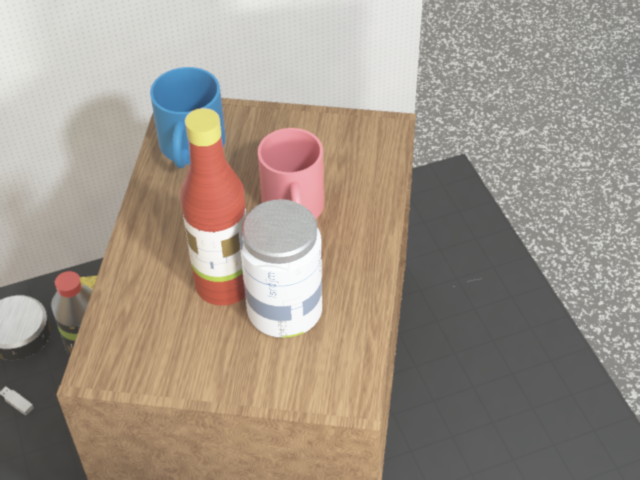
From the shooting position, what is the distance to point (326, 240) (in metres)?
1.171

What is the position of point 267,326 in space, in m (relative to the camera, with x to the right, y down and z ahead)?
(-0.051, 0.085, 1.076)

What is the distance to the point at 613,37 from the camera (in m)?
2.856

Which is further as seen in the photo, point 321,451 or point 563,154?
point 563,154

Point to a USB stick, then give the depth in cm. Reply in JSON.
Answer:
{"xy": [16, 400], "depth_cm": 137.5}

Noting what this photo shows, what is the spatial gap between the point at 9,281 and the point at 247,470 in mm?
823

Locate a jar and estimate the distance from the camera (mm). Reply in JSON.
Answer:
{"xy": [282, 267], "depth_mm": 1004}

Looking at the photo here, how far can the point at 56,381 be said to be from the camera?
1.403 m

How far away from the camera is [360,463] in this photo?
3.521 ft

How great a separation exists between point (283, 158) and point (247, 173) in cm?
6.1

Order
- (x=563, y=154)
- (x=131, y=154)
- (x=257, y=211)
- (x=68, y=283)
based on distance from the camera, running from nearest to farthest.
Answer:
(x=257, y=211) → (x=68, y=283) → (x=131, y=154) → (x=563, y=154)

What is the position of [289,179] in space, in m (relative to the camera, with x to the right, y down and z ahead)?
(-0.031, -0.062, 1.128)

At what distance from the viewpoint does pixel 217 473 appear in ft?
3.707

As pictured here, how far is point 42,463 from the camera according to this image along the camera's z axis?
4.355 ft

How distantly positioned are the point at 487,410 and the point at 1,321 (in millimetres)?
633

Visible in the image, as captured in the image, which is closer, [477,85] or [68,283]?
[68,283]

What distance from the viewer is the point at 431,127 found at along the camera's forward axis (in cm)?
265.1

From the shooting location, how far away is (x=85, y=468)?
116.2 centimetres

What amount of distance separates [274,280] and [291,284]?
0.057ft
